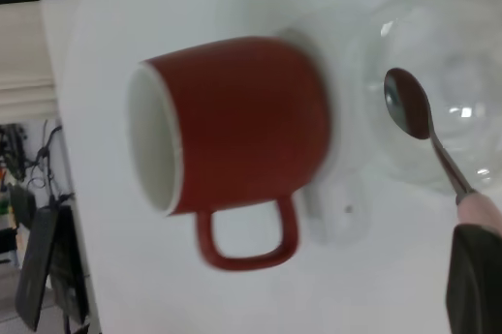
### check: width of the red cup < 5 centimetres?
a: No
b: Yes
a: No

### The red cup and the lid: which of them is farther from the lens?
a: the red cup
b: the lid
a: the red cup

